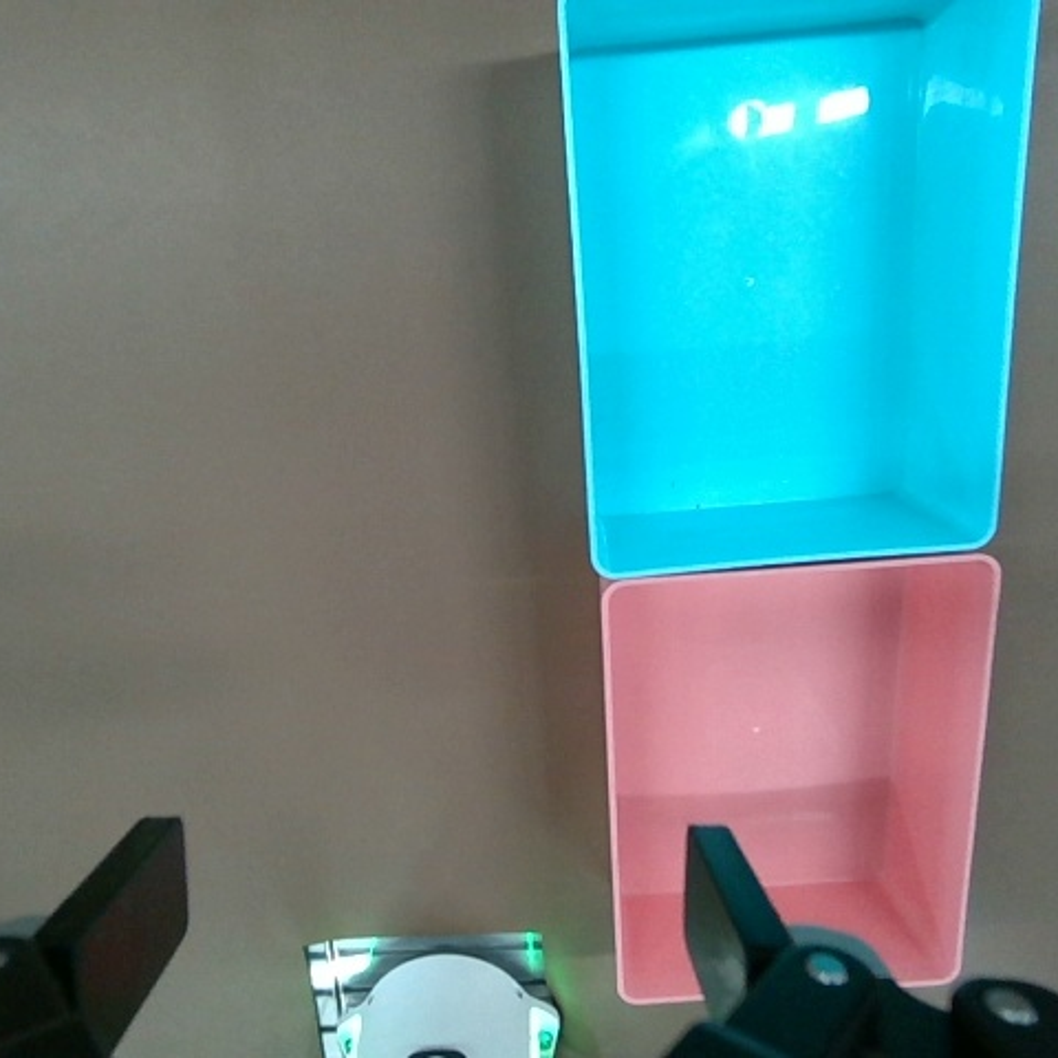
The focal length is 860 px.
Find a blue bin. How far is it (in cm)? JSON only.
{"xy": [794, 170], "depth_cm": 54.3}
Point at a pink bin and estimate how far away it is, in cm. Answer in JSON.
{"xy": [799, 706], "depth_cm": 64.8}
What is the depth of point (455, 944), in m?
0.714
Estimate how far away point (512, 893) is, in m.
0.695
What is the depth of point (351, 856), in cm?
68.4
